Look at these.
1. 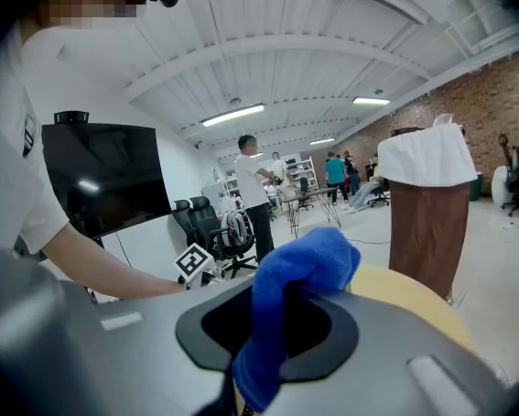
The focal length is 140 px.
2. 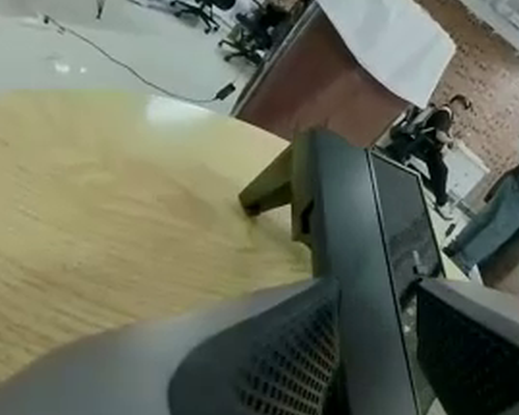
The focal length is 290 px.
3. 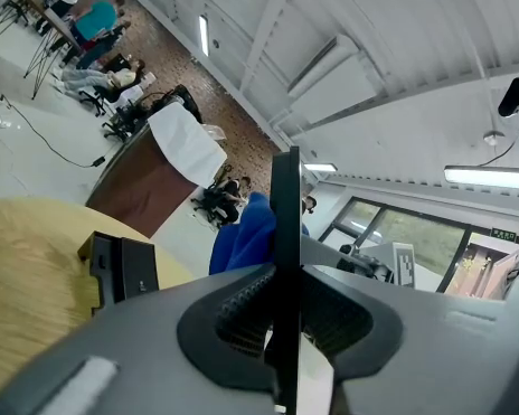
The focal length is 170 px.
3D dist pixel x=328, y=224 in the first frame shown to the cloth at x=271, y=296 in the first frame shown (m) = 2.80
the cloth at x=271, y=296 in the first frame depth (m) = 0.07
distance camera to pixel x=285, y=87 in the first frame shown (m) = 2.22
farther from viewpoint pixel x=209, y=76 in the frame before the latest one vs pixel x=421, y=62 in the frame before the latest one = pixel x=209, y=76 in the frame before the latest one
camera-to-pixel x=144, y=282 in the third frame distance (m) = 0.26
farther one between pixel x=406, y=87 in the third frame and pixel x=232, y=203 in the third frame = pixel x=232, y=203 in the third frame
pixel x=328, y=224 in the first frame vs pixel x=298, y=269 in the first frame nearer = pixel x=298, y=269 in the first frame
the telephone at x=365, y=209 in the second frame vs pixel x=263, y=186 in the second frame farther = pixel x=263, y=186 in the second frame
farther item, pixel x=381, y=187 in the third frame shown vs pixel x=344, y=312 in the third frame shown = pixel x=381, y=187 in the third frame shown
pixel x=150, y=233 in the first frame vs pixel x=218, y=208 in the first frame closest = pixel x=150, y=233 in the first frame
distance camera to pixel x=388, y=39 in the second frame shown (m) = 0.61
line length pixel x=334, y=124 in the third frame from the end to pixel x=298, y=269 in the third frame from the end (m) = 5.48
